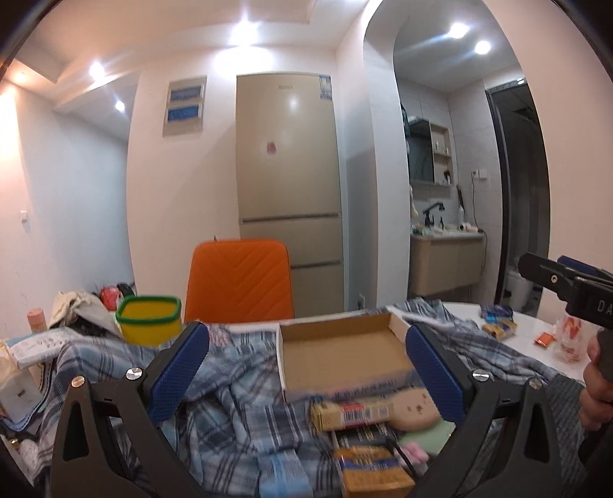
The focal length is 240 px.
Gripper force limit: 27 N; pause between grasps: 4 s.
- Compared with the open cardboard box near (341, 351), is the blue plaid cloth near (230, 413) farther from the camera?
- No.
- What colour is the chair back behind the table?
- Orange
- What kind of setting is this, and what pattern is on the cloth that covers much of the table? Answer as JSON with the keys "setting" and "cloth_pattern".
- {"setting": "indoor room in a home", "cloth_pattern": "plaid"}
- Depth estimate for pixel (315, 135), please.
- Approximately 1.091 m.
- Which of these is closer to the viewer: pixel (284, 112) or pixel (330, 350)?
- Pixel (330, 350).
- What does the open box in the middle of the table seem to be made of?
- It seems to be made of cardboard.
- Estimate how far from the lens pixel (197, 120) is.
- Approximately 1.375 m.
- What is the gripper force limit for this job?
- 27 N
